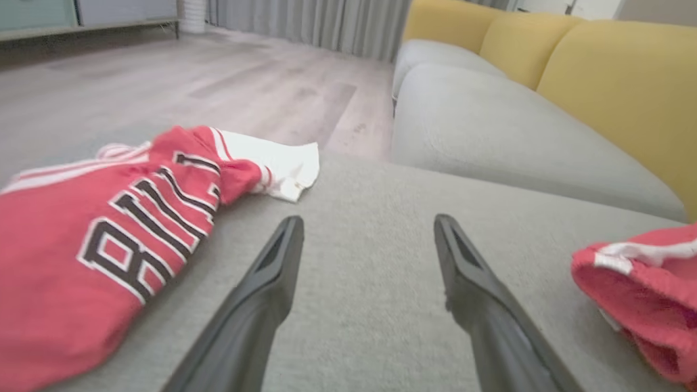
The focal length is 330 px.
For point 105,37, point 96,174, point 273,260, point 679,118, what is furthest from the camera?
point 105,37

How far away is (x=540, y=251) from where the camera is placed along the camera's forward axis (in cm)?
28.6

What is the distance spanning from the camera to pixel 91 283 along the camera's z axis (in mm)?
166

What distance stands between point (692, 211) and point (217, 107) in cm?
165.0

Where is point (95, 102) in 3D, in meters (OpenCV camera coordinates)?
(-1.021, -0.378, 1.362)

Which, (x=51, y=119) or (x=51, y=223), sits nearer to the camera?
(x=51, y=223)

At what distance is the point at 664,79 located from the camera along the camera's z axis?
2.523 feet

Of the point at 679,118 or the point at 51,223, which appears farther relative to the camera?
the point at 679,118

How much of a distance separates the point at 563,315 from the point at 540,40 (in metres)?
1.716

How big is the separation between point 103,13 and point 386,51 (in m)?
2.419

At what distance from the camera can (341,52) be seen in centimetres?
348.4

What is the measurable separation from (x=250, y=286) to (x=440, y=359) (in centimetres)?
15.2

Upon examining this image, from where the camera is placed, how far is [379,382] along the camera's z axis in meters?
0.173

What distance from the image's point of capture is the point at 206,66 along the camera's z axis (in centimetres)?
207.2

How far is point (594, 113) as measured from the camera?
1.016 meters

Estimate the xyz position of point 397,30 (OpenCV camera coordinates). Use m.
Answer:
(0.500, -1.688, 3.335)

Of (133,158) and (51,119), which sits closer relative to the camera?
(133,158)

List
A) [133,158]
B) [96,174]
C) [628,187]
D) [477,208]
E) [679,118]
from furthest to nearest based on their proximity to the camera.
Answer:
[679,118]
[628,187]
[477,208]
[133,158]
[96,174]

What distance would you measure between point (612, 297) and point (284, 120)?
146.7cm

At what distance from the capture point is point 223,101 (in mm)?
1606

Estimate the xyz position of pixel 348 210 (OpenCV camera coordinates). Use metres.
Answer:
(0.000, 0.013, 0.299)

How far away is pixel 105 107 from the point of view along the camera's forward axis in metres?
1.336

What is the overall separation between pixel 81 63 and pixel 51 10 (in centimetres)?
25.9
